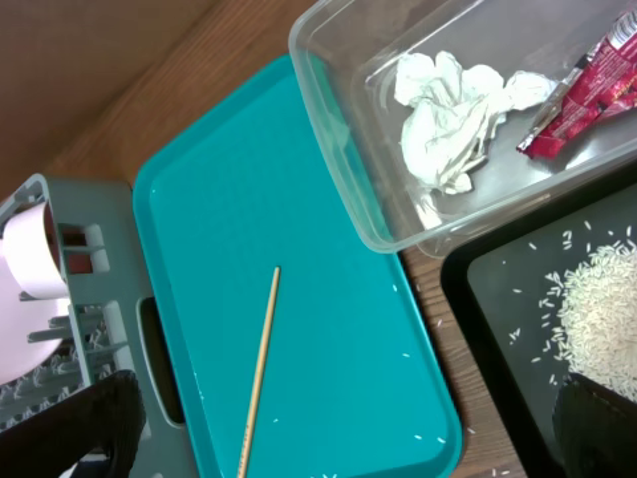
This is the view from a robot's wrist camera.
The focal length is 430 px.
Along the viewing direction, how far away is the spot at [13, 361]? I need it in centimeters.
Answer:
53.3 centimeters
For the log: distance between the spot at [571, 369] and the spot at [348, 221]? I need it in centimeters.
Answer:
21.5 centimeters
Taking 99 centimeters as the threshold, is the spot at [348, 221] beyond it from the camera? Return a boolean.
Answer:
false
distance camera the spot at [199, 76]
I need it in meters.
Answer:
0.518 meters
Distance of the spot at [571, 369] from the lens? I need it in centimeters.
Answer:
29.4 centimeters
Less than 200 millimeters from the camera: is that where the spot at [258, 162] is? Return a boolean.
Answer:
false
